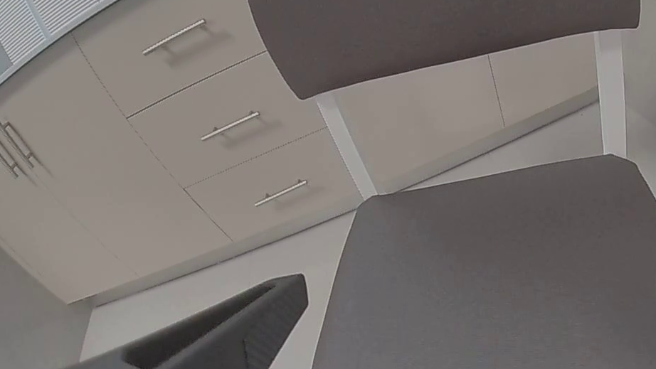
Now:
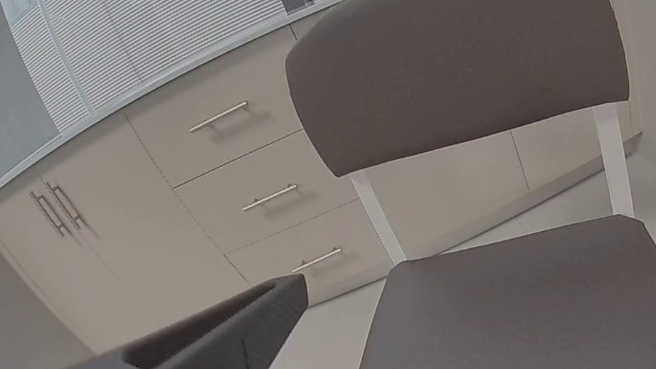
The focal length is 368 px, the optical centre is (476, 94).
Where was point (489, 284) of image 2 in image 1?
[469, 223]
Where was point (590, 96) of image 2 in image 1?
[596, 19]
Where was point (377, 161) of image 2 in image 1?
[346, 82]
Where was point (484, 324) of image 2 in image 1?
[463, 268]
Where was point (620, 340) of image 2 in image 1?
[616, 292]
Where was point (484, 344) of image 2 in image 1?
[465, 291]
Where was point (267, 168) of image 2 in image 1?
[227, 93]
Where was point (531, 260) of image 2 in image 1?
[515, 199]
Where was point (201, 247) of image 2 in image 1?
[159, 180]
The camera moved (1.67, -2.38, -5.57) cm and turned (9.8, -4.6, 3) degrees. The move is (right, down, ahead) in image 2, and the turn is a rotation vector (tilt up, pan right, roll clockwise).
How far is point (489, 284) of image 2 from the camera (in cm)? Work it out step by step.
In image 1: (469, 223)
Lens distortion: too large to triangulate
Depth by eye ≈ 42.7 cm
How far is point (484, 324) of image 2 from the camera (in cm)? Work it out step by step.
In image 1: (463, 268)
Lens distortion: too large to triangulate
Depth by eye ≈ 37.4 cm
